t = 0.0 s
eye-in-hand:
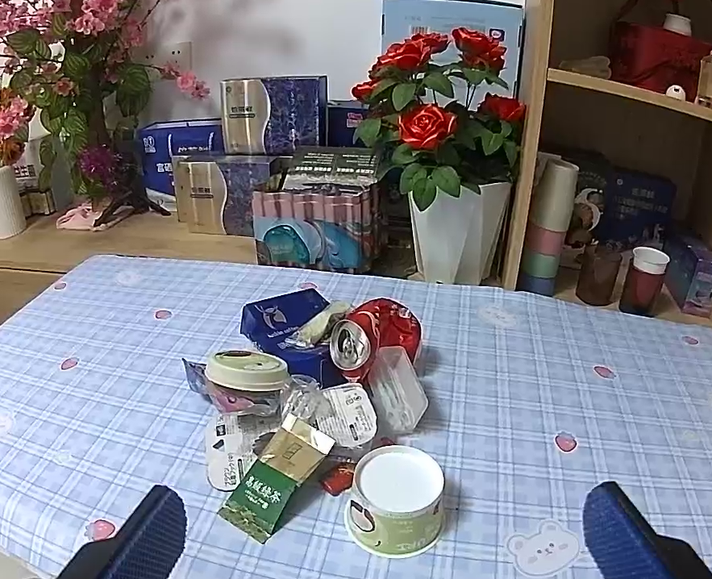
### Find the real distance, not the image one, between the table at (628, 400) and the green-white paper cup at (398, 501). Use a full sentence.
The estimated distance from the green-white paper cup at (398, 501) to the table at (628, 400) is 0.351 m.

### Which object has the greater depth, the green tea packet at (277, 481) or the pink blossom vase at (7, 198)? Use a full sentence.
Between the green tea packet at (277, 481) and the pink blossom vase at (7, 198), the more distant from the lens is the pink blossom vase.

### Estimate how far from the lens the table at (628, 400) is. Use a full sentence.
The image puts the table at (628, 400) at a depth of 0.530 m.

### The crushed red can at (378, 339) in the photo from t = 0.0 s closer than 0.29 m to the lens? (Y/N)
N

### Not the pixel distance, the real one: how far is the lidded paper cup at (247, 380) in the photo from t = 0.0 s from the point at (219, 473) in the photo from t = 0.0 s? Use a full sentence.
The distance from the lidded paper cup at (247, 380) in the photo from t = 0.0 s to the point at (219, 473) in the photo from t = 0.0 s is 0.094 m.

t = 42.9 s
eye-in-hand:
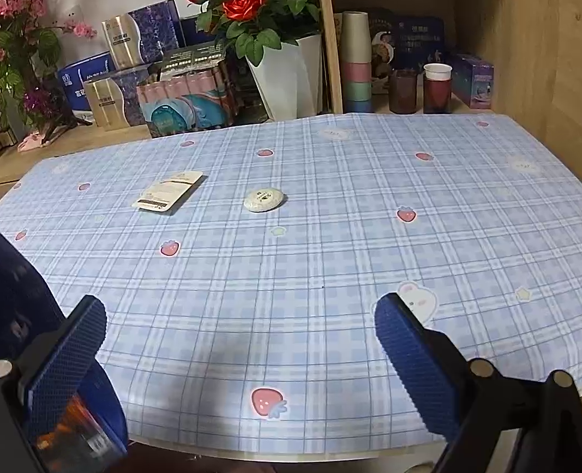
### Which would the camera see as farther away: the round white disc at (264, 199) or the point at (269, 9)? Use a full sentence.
Looking at the round white disc at (264, 199) and the point at (269, 9), the one further back is the point at (269, 9).

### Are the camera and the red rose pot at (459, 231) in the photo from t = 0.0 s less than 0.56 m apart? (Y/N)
N

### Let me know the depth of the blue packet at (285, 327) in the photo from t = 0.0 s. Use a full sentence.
The estimated depth of the blue packet at (285, 327) in the photo from t = 0.0 s from the camera is 0.606 m.

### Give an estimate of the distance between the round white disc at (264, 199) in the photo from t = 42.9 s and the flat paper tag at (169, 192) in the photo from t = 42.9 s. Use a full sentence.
The actual distance between the round white disc at (264, 199) in the photo from t = 42.9 s and the flat paper tag at (169, 192) in the photo from t = 42.9 s is close to 0.151 m.

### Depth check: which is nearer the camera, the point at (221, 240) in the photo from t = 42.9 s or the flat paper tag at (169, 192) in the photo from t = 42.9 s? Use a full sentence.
Between the point at (221, 240) in the photo from t = 42.9 s and the flat paper tag at (169, 192) in the photo from t = 42.9 s, the one more in the foreground is the point at (221, 240) in the photo from t = 42.9 s.

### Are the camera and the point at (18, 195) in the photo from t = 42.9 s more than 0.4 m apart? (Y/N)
Y

